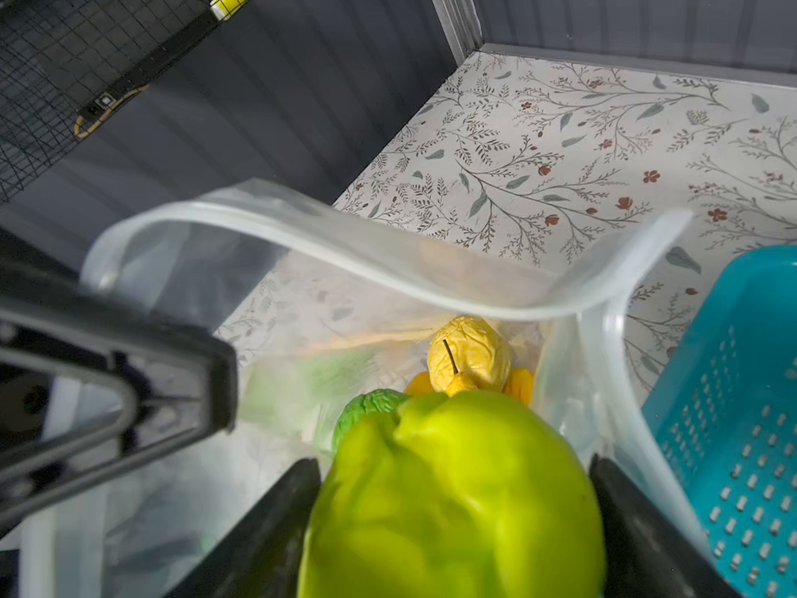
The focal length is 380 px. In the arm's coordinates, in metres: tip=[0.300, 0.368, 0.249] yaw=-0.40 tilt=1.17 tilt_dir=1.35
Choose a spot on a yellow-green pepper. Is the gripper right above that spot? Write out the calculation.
Yellow-green pepper: pixel (455, 496)
Going straight down, the gripper lands at: (450, 480)
Offset right in the image: about 0.009 m
Offset up in the image: about -0.006 m
Image right, in the arm's axes = (cos(yaw), sin(yaw)) = (cos(-0.40), sin(-0.40)) = (0.921, -0.389)
Image up, in the arm's axes = (-sin(yaw), cos(yaw)) = (0.389, 0.921)
Move = offset right * image right + offset up * image up = 0.009 * (0.921, -0.389) + (-0.006) * (0.389, 0.921) = (0.006, -0.009) m
Target = tip + move = (0.300, 0.368) + (0.006, -0.009) = (0.306, 0.359) m
Length of the move = sqrt(0.006^2 + (-0.009)^2) = 0.011 m
Lined up (within 0.02 m)? 0.011 < 0.02, so yes
